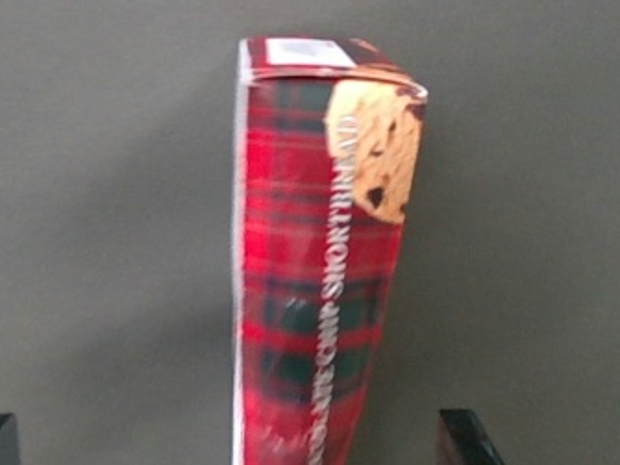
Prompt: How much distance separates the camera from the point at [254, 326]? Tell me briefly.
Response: That's 17.3 centimetres.

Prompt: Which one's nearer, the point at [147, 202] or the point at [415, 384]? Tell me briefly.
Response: The point at [147, 202] is in front.

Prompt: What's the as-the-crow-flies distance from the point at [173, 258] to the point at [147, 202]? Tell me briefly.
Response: 2.2 centimetres

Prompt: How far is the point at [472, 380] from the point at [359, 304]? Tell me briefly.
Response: About 13.1 centimetres apart.

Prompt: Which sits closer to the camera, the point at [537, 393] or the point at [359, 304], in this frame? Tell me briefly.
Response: Closer: the point at [359, 304]

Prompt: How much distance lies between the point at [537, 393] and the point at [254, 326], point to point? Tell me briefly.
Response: That's roughly 16.2 centimetres.

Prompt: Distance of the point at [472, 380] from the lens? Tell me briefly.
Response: I'd say 28.5 centimetres.

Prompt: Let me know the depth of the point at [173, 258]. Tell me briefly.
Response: It's about 25.0 centimetres away.

